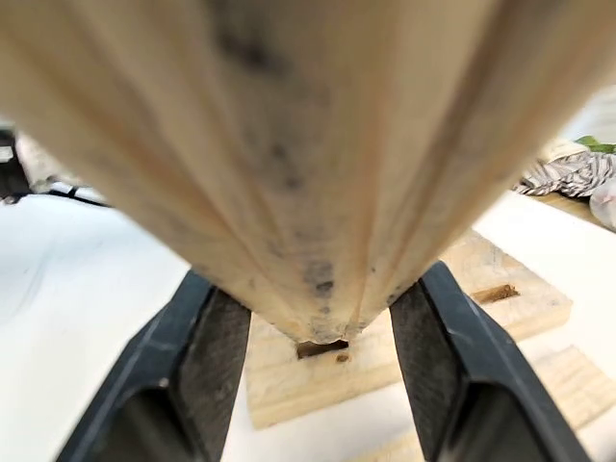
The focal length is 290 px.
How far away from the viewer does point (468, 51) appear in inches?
1.31

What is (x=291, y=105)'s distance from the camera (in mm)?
35

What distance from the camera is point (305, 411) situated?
17.9cm

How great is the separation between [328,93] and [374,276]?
0.040m

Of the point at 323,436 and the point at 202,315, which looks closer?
the point at 202,315

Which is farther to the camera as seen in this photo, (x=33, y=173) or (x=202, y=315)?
(x=33, y=173)

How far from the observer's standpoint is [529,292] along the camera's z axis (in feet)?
0.721

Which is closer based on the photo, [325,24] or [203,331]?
[325,24]

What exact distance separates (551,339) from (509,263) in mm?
62

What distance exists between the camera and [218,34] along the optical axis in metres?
0.031

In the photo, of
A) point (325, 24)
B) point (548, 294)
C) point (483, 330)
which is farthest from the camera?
point (548, 294)

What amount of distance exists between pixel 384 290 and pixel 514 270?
22.0cm

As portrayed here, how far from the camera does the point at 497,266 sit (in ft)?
0.792

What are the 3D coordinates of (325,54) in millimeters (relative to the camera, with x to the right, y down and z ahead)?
(1, -20, 32)

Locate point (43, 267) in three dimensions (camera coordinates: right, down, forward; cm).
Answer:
(-30.3, 2.9, 32.6)

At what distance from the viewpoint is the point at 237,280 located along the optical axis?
63mm

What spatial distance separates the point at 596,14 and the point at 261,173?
46mm

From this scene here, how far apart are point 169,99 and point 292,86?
1.5 centimetres

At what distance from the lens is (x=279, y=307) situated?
0.243 feet

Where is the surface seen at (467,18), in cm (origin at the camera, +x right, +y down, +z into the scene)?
(1.7, -2.5, 3.2)

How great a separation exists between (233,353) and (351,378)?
124 mm

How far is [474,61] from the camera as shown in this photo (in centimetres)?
3.4

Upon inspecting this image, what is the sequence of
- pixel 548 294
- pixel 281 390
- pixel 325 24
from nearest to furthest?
pixel 325 24
pixel 281 390
pixel 548 294
